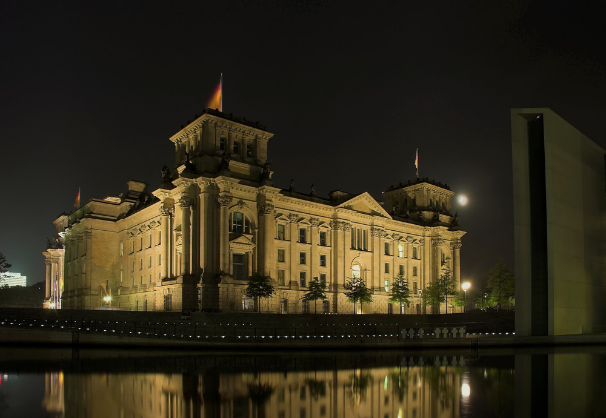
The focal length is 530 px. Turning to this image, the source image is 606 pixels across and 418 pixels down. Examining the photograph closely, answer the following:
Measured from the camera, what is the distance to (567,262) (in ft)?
167

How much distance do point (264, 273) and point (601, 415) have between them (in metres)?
54.0

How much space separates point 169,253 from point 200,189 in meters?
10.2

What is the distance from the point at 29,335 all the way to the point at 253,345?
19.5 m

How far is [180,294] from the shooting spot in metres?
63.6

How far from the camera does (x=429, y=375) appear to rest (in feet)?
78.1

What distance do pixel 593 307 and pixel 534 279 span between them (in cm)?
1019

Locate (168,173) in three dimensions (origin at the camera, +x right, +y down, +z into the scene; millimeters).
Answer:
(-17624, -4655, 69625)

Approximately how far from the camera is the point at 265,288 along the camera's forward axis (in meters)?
63.2

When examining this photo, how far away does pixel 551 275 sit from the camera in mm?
48250

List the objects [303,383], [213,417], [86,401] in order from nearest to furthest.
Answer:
1. [213,417]
2. [86,401]
3. [303,383]

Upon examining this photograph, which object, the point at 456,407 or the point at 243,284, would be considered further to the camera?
the point at 243,284

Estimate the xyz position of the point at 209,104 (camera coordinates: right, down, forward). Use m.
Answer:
(-12.55, -14.01, 71.06)

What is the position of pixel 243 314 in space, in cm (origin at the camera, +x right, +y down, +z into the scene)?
(-622, 1096, 5528)

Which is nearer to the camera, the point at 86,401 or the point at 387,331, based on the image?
the point at 86,401

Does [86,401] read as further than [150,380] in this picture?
No

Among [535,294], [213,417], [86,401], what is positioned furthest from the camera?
[535,294]

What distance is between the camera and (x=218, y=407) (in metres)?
15.7

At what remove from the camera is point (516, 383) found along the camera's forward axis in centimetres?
2133

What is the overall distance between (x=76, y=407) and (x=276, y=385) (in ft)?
24.6

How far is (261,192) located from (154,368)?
43.2m

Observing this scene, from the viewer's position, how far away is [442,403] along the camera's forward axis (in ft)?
54.3

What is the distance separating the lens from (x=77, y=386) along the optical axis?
66.5ft
